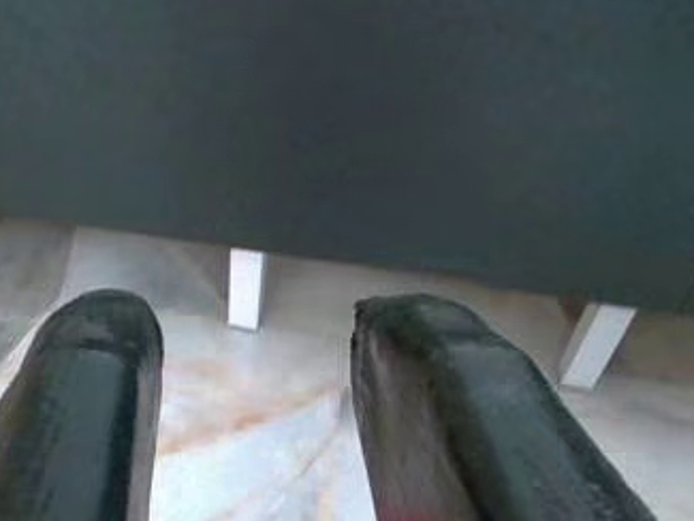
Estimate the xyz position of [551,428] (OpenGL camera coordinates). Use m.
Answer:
(0.016, -0.013, -0.070)

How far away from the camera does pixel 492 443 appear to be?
0.222 feet

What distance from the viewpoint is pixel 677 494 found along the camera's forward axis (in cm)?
97.2

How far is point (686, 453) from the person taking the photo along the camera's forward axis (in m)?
1.014

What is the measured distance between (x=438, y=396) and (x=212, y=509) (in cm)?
85.0

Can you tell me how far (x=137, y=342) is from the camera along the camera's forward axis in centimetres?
7.9

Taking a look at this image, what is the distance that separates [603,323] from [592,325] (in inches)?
0.47

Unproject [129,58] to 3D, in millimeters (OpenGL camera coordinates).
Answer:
(-181, 167, -711)

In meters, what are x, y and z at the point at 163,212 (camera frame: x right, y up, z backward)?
(-0.177, 0.046, -0.818)

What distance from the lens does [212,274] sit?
1.123 metres

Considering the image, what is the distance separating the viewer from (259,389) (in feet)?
3.273

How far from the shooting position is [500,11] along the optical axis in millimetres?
666

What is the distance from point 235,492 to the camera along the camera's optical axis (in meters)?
0.893

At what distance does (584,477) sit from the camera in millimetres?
66

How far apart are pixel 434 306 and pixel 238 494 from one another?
0.847 metres
